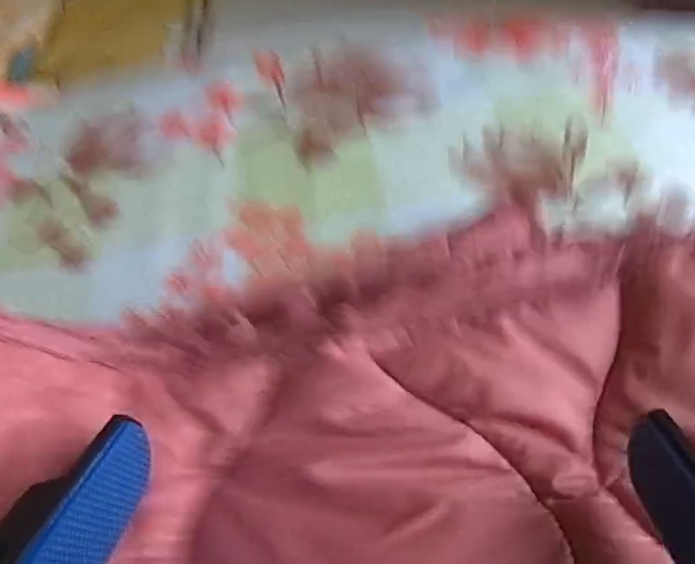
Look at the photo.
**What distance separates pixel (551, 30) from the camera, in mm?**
295 millimetres

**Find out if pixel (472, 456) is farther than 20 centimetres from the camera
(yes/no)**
no

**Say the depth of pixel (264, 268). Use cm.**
20.7 centimetres

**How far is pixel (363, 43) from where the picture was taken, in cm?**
29.3 centimetres

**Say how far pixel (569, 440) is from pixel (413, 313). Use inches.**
2.0 inches

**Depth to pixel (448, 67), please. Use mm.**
275 millimetres

